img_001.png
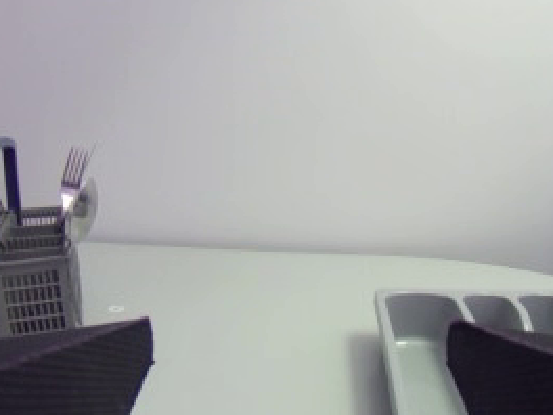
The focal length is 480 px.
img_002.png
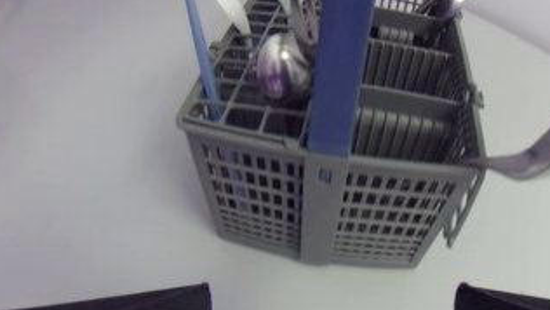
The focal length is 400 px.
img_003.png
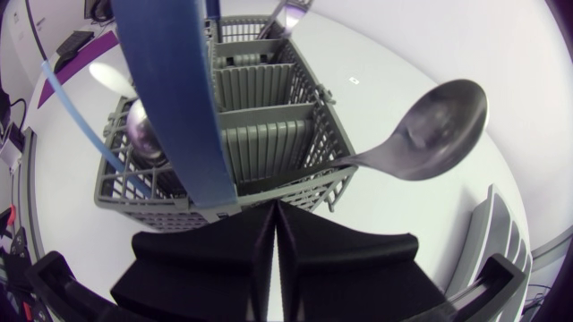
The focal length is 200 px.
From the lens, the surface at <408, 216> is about 20.9 centimetres away.
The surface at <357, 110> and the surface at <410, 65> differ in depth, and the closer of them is the surface at <357, 110>.
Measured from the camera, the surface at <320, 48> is 40.4 centimetres away.
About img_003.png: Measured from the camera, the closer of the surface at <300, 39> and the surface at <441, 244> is the surface at <441, 244>.
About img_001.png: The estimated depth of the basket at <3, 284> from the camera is 36.5 centimetres.
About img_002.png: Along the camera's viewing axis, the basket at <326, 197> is 19.5 centimetres out.
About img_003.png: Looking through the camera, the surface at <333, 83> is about 33.3 centimetres away.
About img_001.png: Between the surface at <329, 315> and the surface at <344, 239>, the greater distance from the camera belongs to the surface at <344, 239>.
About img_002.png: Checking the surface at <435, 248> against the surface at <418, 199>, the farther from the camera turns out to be the surface at <435, 248>.
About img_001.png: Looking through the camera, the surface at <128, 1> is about 75.0 centimetres away.
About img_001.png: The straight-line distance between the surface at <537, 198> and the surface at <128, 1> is 81.1 centimetres.
